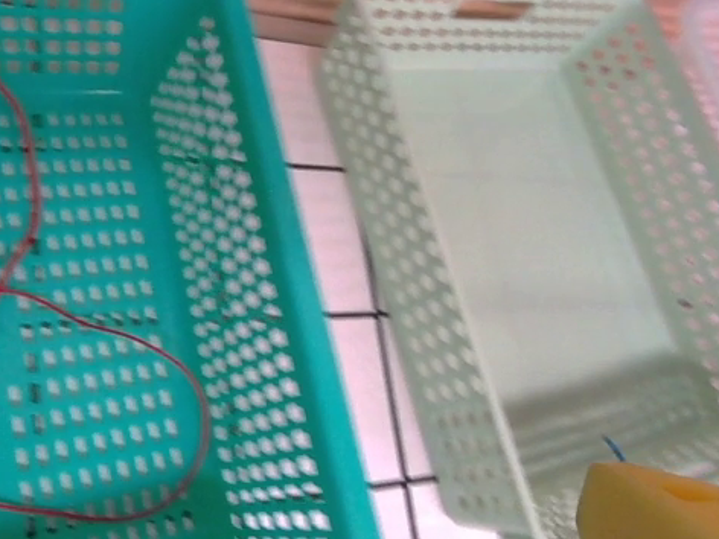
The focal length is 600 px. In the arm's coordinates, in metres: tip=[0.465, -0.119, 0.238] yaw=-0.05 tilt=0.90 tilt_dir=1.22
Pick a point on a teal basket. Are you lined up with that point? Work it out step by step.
Teal basket: at (104, 9)
Going straight down, the gripper lands at: (116, 504)
Offset right in the picture ≈ -0.038 m
Offset up in the picture ≈ 0.240 m
Picture right, in the arm's axes = (cos(yaw), sin(yaw)) = (cos(-0.05), sin(-0.05)) = (0.999, -0.050)
Picture up, in the arm's axes = (-sin(yaw), cos(yaw)) = (0.050, 0.999)
Move = offset right × picture right + offset up × picture up = -0.038 × (0.999, -0.050) + 0.240 × (0.050, 0.999) = (-0.026, 0.242) m
New position = tip + move = (0.465, -0.119) + (-0.026, 0.242) = (0.439, 0.123) m
Length of the move = √((-0.026)² + 0.242²) = 0.243 m
Lined up (within 0.02 m)? 0.243 ≥ 0.02, so no
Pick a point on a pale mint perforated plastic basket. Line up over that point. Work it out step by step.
Pale mint perforated plastic basket: at (558, 221)
Going straight down, the gripper lands at: (116, 504)
Offset right in the picture ≈ 0.301 m
Offset up in the picture ≈ 0.200 m
Picture right, in the arm's axes = (cos(yaw), sin(yaw)) = (cos(-0.05), sin(-0.05)) = (0.999, -0.050)
Picture up, in the arm's axes = (-sin(yaw), cos(yaw)) = (0.050, 0.999)
Move = offset right × picture right + offset up × picture up = 0.301 × (0.999, -0.050) + 0.200 × (0.050, 0.999) = (0.311, 0.185) m
New position = tip + move = (0.465, -0.119) + (0.311, 0.185) = (0.776, 0.066) m
Length of the move = √(0.311² + 0.185²) = 0.362 m
Lined up to begin with (within 0.02 m)? 0.362 ≥ 0.02, so no
